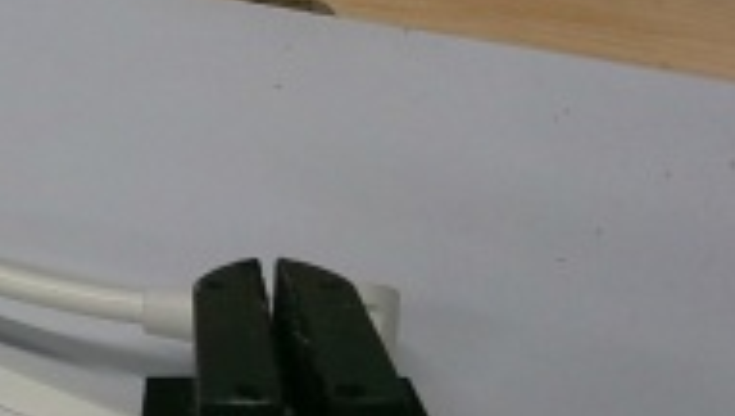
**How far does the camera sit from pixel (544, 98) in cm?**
25.8

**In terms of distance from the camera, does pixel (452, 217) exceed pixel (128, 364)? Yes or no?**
Yes.

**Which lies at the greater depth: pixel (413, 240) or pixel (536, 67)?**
pixel (536, 67)

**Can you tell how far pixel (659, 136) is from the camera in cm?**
24.9

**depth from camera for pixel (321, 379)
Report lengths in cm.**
8.1

